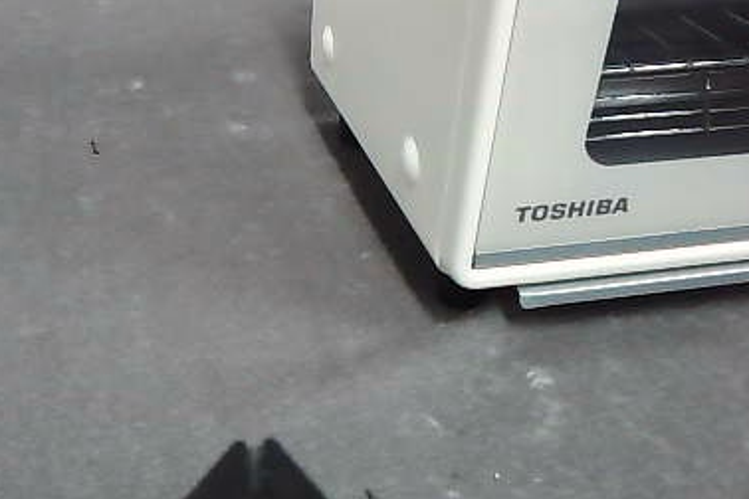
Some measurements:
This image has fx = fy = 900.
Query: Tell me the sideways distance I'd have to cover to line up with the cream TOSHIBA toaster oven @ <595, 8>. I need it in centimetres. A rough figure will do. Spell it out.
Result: Right by ten centimetres.
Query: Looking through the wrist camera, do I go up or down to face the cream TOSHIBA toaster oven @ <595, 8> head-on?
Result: Up.
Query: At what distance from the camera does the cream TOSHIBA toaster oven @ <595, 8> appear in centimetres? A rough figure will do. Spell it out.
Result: Twenty-seven centimetres.
